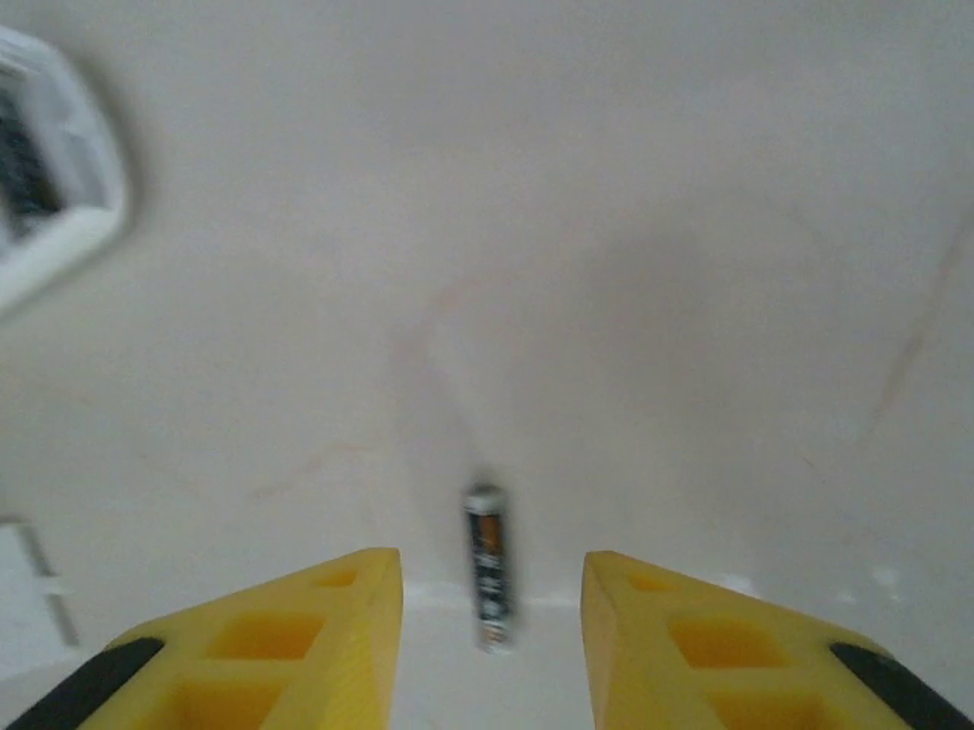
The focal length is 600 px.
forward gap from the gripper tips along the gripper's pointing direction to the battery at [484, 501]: 52 mm
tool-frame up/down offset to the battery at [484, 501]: 27 mm down
